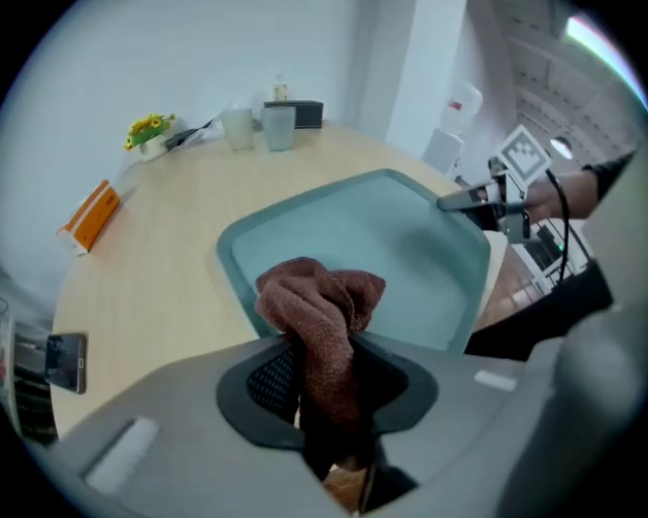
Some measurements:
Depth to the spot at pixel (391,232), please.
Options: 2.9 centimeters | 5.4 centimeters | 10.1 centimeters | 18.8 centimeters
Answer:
18.8 centimeters
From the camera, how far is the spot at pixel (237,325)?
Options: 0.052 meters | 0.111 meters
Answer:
0.111 meters
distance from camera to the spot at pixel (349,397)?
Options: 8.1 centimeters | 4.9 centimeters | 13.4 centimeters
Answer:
8.1 centimeters
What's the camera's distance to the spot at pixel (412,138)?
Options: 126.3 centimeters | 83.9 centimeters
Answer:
83.9 centimeters
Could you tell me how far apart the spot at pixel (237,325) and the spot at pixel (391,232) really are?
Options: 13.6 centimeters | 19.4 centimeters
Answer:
19.4 centimeters
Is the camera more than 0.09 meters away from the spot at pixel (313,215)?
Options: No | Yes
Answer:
Yes
